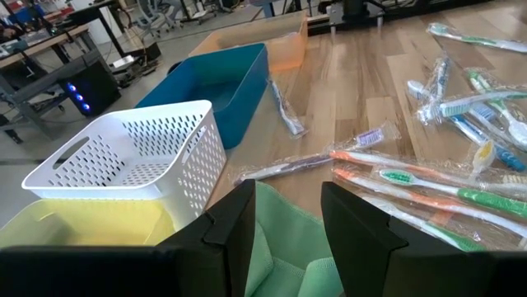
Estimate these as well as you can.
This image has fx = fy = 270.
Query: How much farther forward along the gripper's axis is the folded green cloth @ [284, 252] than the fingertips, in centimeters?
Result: 9.8 cm.
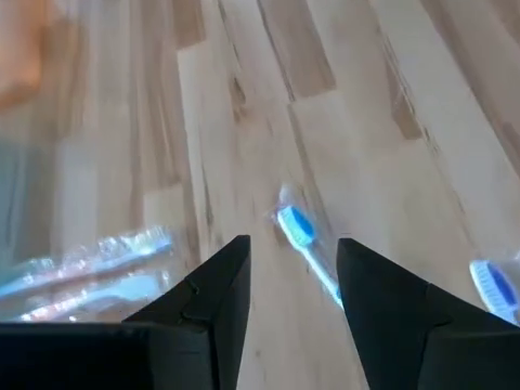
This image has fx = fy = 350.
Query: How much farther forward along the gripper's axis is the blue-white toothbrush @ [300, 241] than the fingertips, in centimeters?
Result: 10.9 cm.
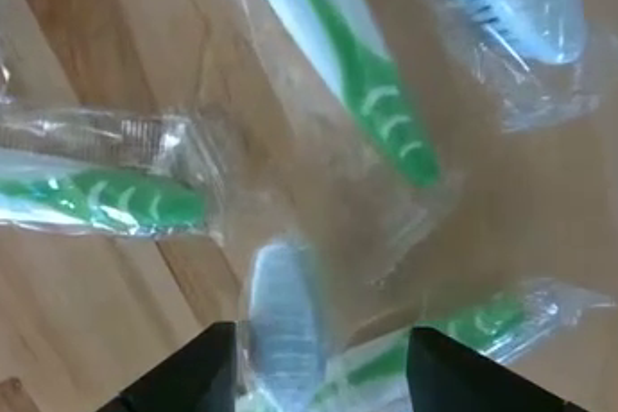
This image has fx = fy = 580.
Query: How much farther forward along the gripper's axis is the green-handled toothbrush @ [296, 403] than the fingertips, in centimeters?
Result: 0.7 cm.
